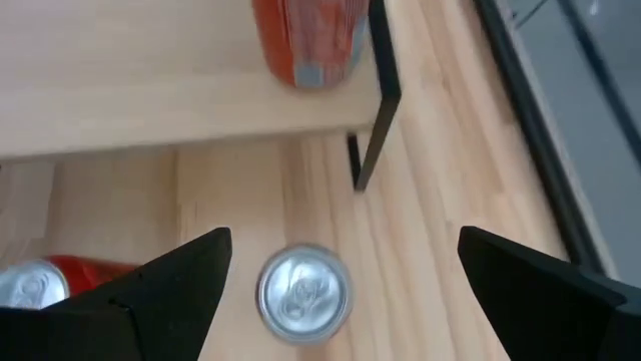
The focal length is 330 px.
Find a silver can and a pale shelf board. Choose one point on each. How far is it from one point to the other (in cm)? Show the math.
Silver can: at (303, 290), depth ≈ 20.6 cm
Pale shelf board: at (130, 73), depth ≈ 23.1 cm
Difference in the image plane ≈ 19.3 cm
Depth difference = 23.1 − 20.6 = 2.5 cm
Total distance = √(difference in the image plane² + depth difference²) = √(19.3² + 2.5²) = 19.5 cm
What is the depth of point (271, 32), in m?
0.172
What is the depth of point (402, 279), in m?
0.320
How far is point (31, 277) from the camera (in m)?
0.207
